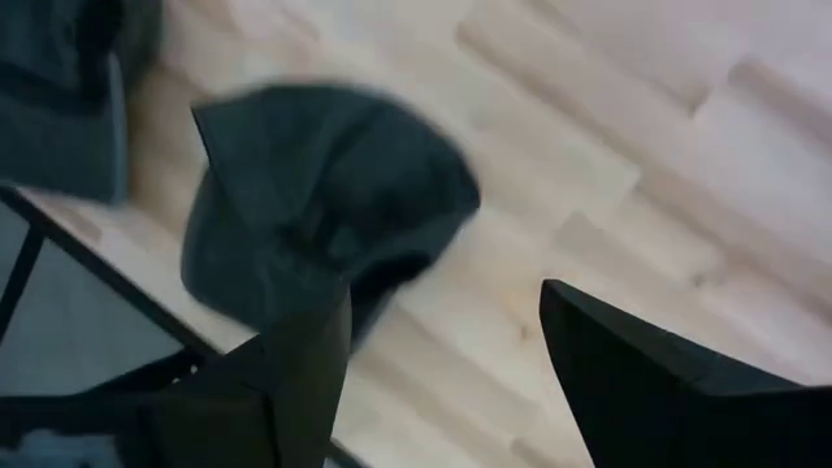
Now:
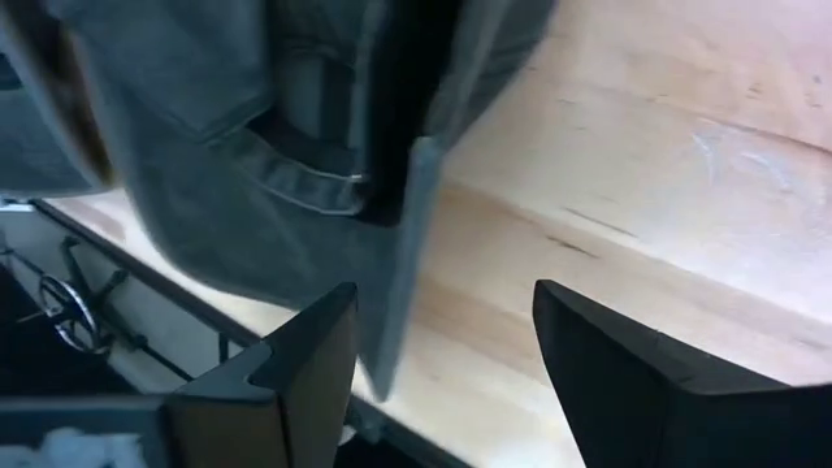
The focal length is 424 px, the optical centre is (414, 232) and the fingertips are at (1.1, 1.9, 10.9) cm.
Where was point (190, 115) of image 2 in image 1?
[253, 218]
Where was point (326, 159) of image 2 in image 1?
[316, 257]
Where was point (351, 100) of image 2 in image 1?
[335, 233]
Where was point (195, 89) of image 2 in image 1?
[262, 210]
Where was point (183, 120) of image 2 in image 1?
[246, 221]
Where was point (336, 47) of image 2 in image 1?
[334, 205]
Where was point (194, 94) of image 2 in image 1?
[260, 212]
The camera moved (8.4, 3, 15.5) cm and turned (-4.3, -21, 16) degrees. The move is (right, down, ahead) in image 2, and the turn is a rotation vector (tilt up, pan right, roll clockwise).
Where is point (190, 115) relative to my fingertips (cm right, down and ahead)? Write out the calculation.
In image 1: (253, 218)
Lens distortion: small
With the camera's turn undone = (253, 218) rotated by (4.3, 21, -16) degrees = (411, 209)
Parallax in x = 411 - 190 = 221 px
Pixels from centre = 411 - 414 = -3 px
Depth = (focal length * move right - pixels from centre * move ahead) / parallax = (424 * 8.4 - (-3) * 15.5) / 221 = (3561.6 - (-46.5)) / 221 = 3608.1 / 221 = 16.3 cm
Right of the camera = (x - centre x) * depth / focal length = (190 - 414) * 16.3 / 424 = -8.6 cm
Down from the camera = (y - centre y) * depth / focal length = (115 - 232) * 16.3 / 424 = -4.5 cm
From the fingertips = (right, down, depth) - fingertips = (-8.6, -4.5, 16.3) - (1.1, 1.9, 10.9) = (-9.7, -6.4, 5.4) cm
Between the fingers? no
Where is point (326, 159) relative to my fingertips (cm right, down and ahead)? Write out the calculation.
In image 1: (316, 257)
Lens distortion: small
With the camera's turn undone = (316, 257) rotated by (4.3, 21, -16) degrees = (478, 229)
Parallax in x = 478 - 326 = 152 px
Pixels from centre = 478 - 414 = 64 px
Depth = (focal length * move right - pixels from centre * move ahead) / parallax = (424 * 8.4 - 64 * 15.5) / 152 = (3561.6 - 992) / 152 = 2569.6 / 152 = 16.9 cm
Right of the camera = (x - centre x) * depth / focal length = (326 - 414) * 16.9 / 424 = -3.5 cm
Down from the camera = (y - centre y) * depth / focal length = (159 - 232) * 16.9 / 424 = -2.9 cm
From the fingertips = (right, down, depth) - fingertips = (-3.5, -2.9, 16.9) - (1.1, 1.9, 10.9) = (-4.6, -4.8, 6.0) cm
Between the fingers? no
